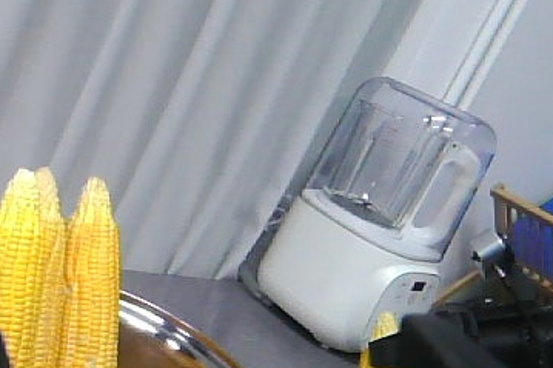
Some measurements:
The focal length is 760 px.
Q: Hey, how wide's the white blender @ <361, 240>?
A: About 8.4 inches
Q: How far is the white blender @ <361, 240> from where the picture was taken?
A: About 39.4 inches
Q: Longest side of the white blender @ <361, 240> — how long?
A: About 14.4 inches
